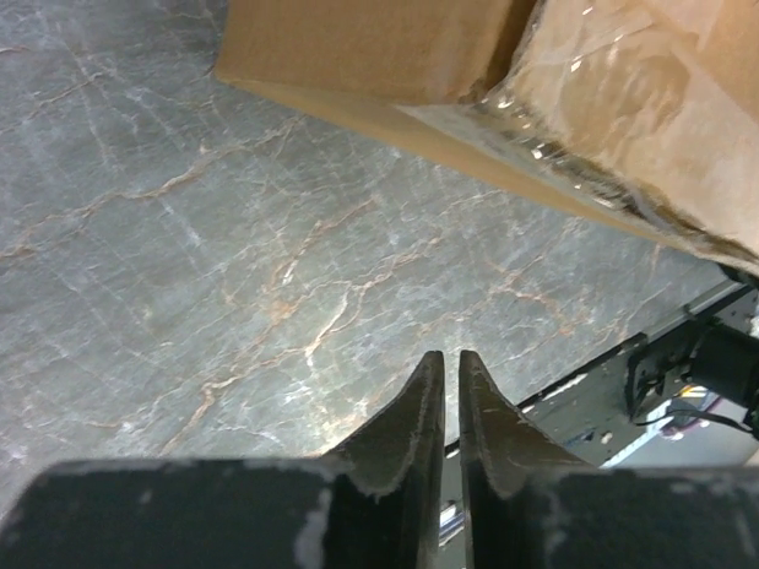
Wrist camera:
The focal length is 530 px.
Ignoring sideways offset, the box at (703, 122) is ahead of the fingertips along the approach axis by 1.9cm.
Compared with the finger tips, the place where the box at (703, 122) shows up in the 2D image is higher.
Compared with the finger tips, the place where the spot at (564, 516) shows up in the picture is lower.
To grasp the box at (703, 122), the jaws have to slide right.
